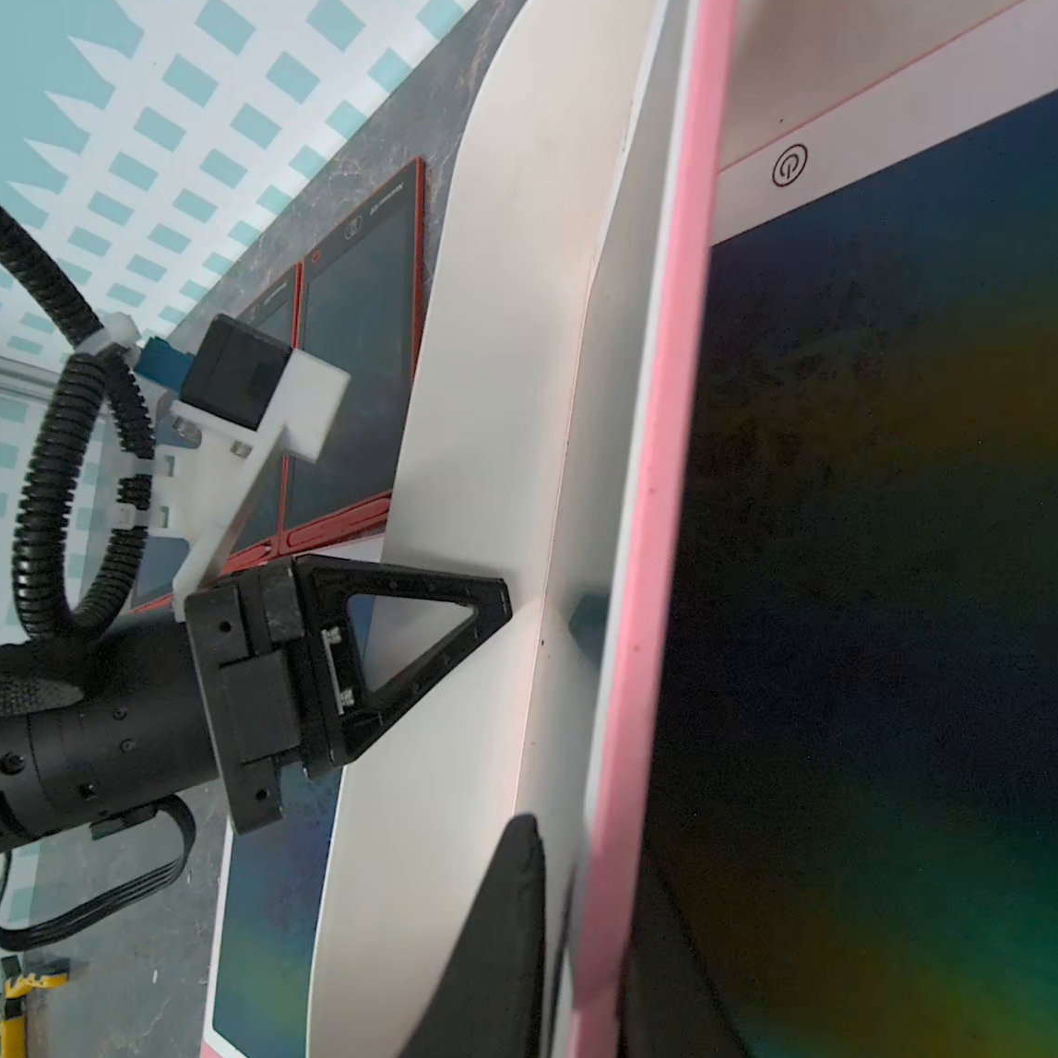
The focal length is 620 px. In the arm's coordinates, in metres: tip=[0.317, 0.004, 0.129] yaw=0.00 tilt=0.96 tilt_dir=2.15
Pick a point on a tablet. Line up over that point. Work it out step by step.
Tablet: at (921, 798)
Where the gripper would land: (822, 794)
Gap right in the picture ~ 0.027 m
Gap up in the picture ~ 0.001 m
Picture right, in the arm's axes = (cos(yaw), sin(yaw)) = (cos(0.00), sin(0.00)) = (1.000, 0.000)
Picture up, in the arm's axes = (-sin(yaw), cos(yaw)) = (0.000, 1.000)
Move = gap right * picture right + gap up * picture up = 0.027 * (1.000, 0.000) + 0.001 * (0.000, 1.000) = (0.027, 0.001) m
New position = tip + move = (0.317, 0.004) + (0.027, 0.001) = (0.344, 0.005) m
Distance to move = sqrt(0.027**2 + 0.001**2) = 0.027 m
Lined up to begin with (within 0.02 m)? 0.027 >= 0.02, so no
